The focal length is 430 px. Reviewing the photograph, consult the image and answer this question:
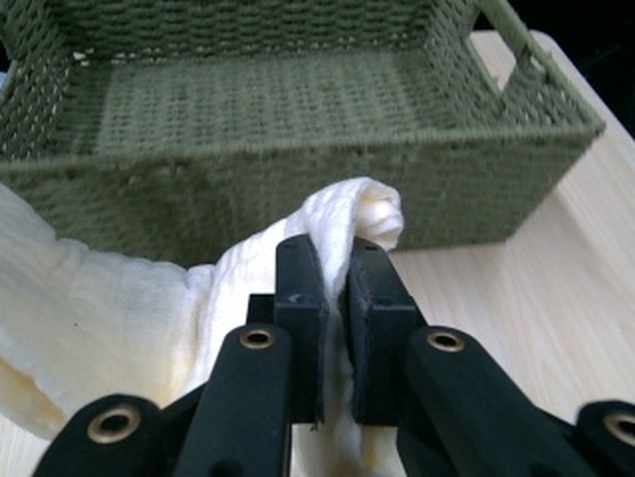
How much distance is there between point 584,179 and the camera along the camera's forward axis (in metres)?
0.398

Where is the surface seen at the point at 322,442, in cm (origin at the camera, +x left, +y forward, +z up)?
(-0.1, 8.0, -3.8)

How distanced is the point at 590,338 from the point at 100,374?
31.5 cm

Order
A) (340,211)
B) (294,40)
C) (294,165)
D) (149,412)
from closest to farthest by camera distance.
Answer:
1. (149,412)
2. (340,211)
3. (294,165)
4. (294,40)

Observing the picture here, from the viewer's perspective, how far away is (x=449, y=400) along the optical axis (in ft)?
0.186

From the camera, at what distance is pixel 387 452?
0.253 feet

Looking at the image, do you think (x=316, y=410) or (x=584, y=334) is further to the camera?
(x=584, y=334)

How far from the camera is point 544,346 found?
302 millimetres

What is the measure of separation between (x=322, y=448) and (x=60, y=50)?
17.70 inches

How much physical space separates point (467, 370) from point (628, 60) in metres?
1.552

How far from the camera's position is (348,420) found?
0.080 metres

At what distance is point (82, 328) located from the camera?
0.365ft

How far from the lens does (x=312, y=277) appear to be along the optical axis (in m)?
0.083

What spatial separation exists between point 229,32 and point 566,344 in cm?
39.7

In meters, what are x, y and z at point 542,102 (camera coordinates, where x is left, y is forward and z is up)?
(-0.147, 0.295, 0.089)

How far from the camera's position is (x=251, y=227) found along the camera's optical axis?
0.277 m

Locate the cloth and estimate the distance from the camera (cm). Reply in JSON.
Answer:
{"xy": [360, 213], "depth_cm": 10.2}

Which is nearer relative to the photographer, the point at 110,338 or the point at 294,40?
the point at 110,338
